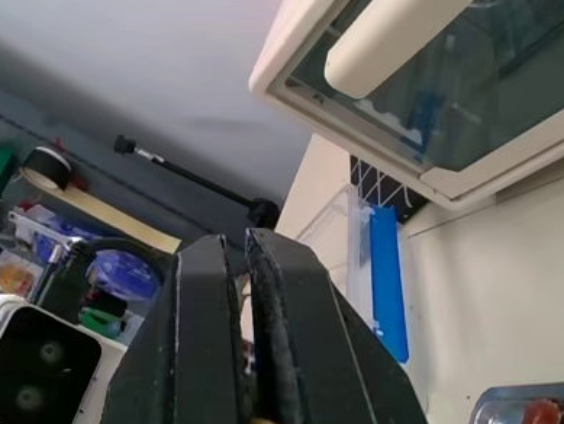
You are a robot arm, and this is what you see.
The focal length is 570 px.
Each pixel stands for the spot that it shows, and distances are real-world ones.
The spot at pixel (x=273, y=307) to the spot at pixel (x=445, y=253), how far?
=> 42.3 centimetres.
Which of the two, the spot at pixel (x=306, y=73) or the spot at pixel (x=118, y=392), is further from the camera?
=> The spot at pixel (x=306, y=73).
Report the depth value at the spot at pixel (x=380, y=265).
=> 42.3 centimetres.
